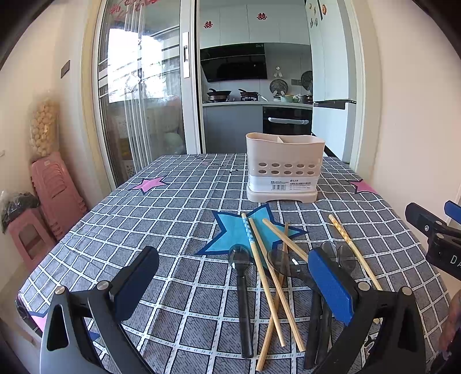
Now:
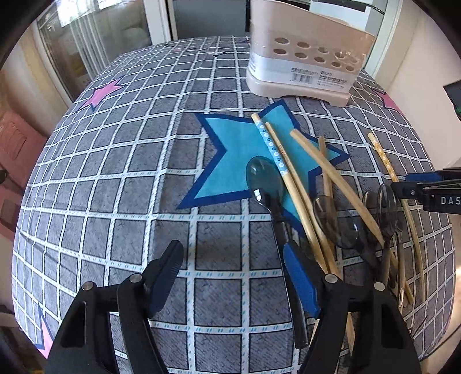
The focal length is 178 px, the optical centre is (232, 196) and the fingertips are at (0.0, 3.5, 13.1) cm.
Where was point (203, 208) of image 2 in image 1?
[209, 256]
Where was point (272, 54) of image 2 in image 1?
[258, 173]
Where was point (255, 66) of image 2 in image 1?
[250, 181]
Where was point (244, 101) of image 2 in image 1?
[242, 205]
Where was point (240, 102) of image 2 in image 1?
[239, 206]
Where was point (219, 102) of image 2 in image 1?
[227, 205]
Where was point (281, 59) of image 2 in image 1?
[263, 176]
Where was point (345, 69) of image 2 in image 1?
[307, 174]
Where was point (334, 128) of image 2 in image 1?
[300, 217]
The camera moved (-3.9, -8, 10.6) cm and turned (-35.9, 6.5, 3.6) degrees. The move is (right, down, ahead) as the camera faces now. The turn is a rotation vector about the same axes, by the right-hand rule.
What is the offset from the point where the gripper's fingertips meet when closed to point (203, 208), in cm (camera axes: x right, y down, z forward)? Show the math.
In image 1: (209, 256)
Lens distortion: small
Without the rotation = (209, 256) rotated by (35.9, -6.5, -3.6) degrees = (188, 143)
Shift in y = 143 - 208 = -65 px
Pixels from centre = 143 - 196 = -53 px
Depth = (focal length * move down - pixels from centre * move ahead) / shift = (178 * (-8) - (-53) * 10.6) / (-65) = (-1424 - (-561.8)) / (-65) = -862.2 / (-65) = 13.3 cm
Right of the camera = (x - centre x) * depth / focal length = (203 - 232) * 13.3 / 178 = -2.2 cm
Down from the camera = (y - centre y) * depth / focal length = (208 - 196) * 13.3 / 178 = 0.9 cm
From the fingertips = (right, down, depth) - fingertips = (-2.2, 0.9, 13.3) - (0.0, 3.5, 13.1) = (-2.2, -2.6, 0.2) cm
Would the fingertips close on that exact spot? no
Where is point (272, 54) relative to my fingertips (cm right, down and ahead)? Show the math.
In image 1: (258, 173)
Lens distortion: too large to triangulate
Depth by eye ≈ 14.8 cm
Right of the camera ≈ 4.5 cm
Down from the camera ≈ -16.0 cm
From the fingertips = (right, down, depth) - fingertips = (4.5, -16.0, 14.8) - (0.0, 3.5, 13.1) = (4.5, -19.5, 1.7) cm
Would the fingertips close on that exact spot? no
